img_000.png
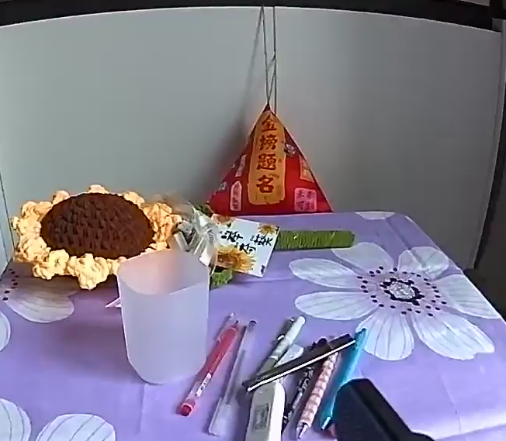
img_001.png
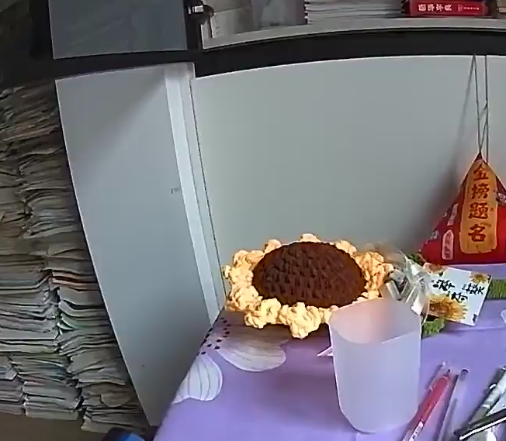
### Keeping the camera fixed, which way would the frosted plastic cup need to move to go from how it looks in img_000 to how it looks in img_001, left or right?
right

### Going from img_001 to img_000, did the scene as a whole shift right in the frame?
no

